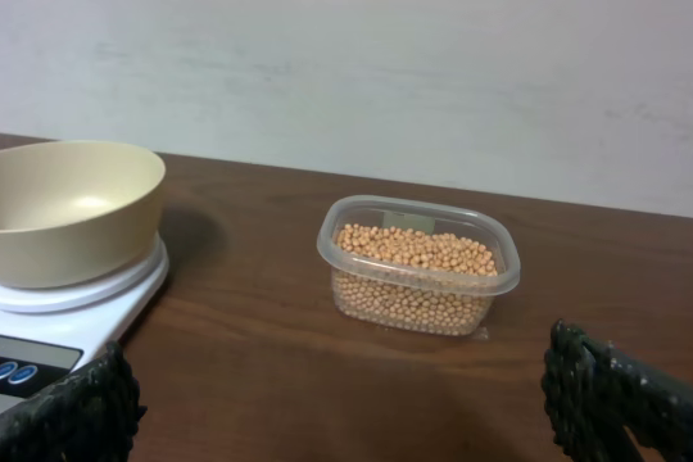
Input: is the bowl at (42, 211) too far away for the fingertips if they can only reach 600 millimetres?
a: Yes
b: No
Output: b
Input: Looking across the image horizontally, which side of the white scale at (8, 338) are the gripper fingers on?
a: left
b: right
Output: b
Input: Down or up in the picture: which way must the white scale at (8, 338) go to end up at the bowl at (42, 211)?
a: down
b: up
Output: b
